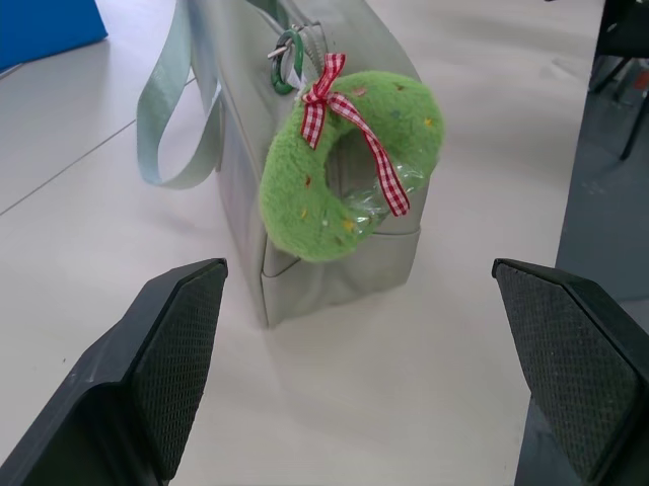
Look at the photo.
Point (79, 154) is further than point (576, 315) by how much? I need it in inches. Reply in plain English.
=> Around 10.7 inches, I think.
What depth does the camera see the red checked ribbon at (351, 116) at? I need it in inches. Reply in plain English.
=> Looks like 5.3 inches.
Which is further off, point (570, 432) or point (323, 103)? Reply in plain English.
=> Point (323, 103) lies farther out.
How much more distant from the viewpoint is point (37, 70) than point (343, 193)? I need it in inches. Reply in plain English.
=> Point (37, 70) sits 11.2 inches further back.
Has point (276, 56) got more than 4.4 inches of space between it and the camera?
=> Yes
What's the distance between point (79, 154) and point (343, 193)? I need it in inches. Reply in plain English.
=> Somewhere around 11.6 inches.
